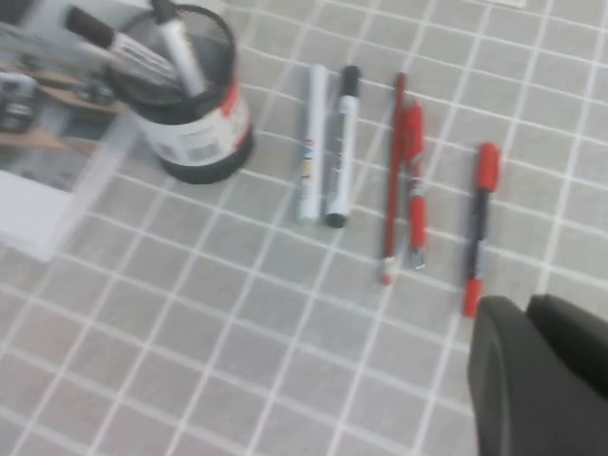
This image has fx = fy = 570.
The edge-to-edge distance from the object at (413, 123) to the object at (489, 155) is 2.8 cm.
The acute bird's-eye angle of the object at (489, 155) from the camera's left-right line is 77°.
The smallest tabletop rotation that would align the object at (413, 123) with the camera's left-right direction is 86°.
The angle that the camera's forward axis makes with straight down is 26°.
